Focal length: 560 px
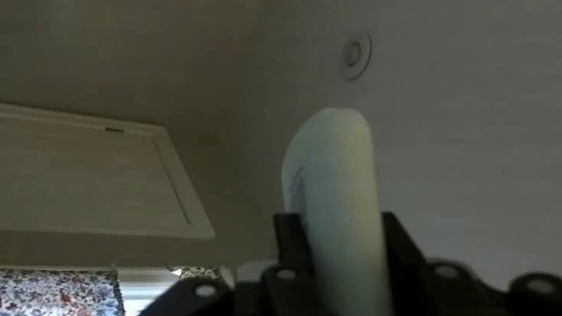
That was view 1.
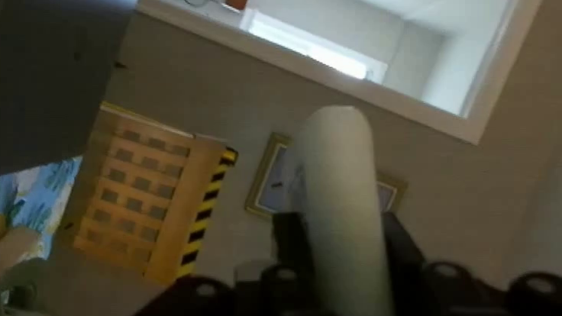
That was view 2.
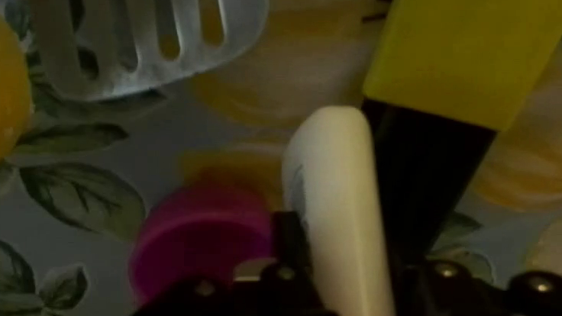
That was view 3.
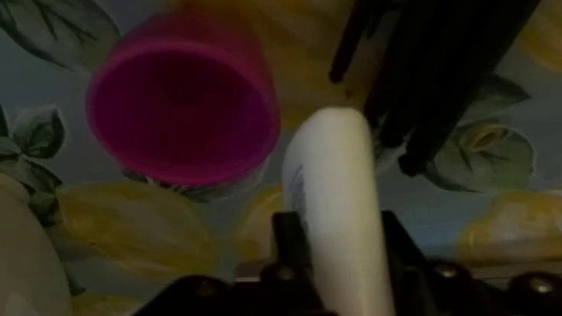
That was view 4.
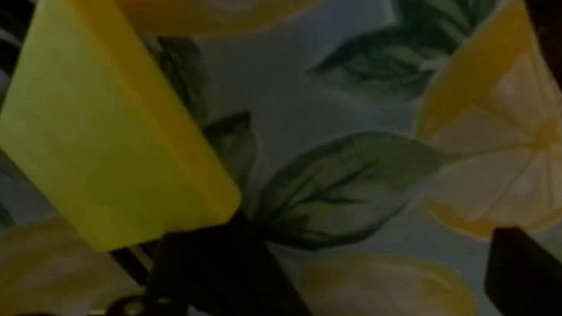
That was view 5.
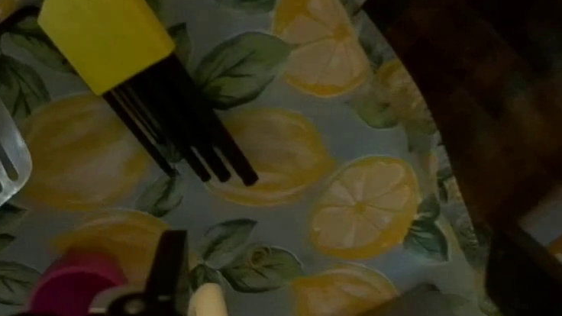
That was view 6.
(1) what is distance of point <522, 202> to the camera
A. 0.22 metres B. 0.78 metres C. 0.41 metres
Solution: B. 0.78 metres
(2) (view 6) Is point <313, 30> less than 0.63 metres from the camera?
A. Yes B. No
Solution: A. Yes
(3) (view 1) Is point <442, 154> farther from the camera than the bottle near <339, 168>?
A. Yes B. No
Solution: A. Yes
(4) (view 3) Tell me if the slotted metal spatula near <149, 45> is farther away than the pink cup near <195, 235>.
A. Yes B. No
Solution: B. No
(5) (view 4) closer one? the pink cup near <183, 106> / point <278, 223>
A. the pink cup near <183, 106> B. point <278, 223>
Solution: B. point <278, 223>
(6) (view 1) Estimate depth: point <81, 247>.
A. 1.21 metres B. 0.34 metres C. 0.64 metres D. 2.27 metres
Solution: D. 2.27 metres
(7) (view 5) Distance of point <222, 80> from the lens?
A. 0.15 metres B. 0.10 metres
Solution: A. 0.15 metres
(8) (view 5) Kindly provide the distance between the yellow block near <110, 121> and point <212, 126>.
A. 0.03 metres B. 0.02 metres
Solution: A. 0.03 metres
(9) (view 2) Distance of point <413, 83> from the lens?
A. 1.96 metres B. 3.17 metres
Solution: B. 3.17 metres
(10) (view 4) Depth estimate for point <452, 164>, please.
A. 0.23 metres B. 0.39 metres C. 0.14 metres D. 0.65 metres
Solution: A. 0.23 metres
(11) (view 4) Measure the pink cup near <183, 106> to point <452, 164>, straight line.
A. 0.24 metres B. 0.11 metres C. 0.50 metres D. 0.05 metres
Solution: B. 0.11 metres
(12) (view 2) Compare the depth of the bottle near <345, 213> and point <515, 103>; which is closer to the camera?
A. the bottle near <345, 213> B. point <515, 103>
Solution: A. the bottle near <345, 213>
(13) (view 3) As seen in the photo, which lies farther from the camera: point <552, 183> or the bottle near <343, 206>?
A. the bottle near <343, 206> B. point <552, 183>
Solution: B. point <552, 183>
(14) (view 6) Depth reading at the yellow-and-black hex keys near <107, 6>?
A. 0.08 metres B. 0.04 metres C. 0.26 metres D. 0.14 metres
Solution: C. 0.26 metres
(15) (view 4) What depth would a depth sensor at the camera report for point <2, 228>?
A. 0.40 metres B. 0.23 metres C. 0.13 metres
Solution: B. 0.23 metres
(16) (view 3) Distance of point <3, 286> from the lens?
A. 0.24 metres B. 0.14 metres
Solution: A. 0.24 metres
